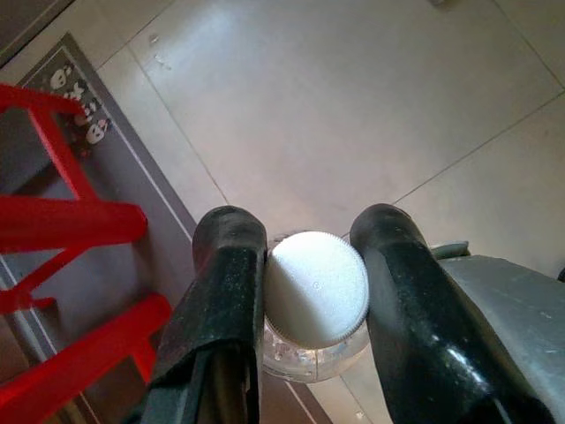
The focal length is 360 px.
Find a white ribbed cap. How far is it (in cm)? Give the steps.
Location: (316, 284)
Opposite edges: (316, 231), (316, 348)
Apparent span = 348 − 231 = 117 px
Actual span ≈ 2.7 cm
Distance from the camera = focal length × actual span / apparent span = 360 × 2.7 / 117 = 8.3 cm
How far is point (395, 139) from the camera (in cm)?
63.8
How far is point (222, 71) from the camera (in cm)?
70.7
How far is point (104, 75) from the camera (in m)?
0.771
